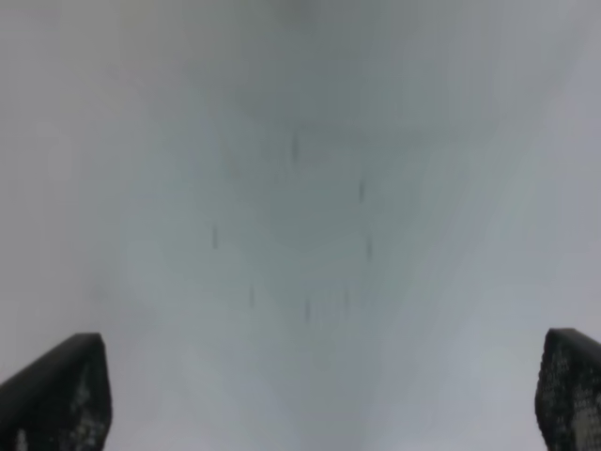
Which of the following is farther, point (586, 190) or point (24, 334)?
point (24, 334)

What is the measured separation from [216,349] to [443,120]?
162 millimetres

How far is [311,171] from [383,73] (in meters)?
0.06

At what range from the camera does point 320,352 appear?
0.965 feet

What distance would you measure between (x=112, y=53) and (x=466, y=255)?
0.19 metres

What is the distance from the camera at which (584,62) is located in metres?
0.25

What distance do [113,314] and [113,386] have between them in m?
0.04

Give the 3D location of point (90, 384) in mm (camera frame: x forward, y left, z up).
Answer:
(108, 39, -29)

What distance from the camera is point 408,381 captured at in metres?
0.29

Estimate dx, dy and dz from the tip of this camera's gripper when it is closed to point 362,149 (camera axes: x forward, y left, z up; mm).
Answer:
(147, -26, 68)

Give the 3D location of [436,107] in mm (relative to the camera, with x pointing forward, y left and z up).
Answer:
(260, -63, 56)

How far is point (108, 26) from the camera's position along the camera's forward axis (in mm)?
262

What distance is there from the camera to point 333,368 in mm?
296

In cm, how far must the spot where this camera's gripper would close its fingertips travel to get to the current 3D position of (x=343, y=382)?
18.5

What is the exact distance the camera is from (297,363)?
29.7cm

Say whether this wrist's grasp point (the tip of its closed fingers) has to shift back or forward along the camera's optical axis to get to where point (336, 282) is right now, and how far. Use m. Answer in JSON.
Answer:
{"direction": "forward", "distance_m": 0.164}

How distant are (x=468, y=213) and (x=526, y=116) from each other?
5.1cm

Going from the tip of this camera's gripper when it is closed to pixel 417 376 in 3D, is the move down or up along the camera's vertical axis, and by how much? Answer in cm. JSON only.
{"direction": "down", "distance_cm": 4.5}

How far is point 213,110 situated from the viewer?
268 mm

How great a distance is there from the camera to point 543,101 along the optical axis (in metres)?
0.26

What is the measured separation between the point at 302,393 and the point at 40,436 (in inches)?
8.73

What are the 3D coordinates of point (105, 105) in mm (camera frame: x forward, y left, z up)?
(271, 92, 59)

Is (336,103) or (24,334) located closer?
(336,103)

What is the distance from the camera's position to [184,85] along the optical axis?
10.46 inches
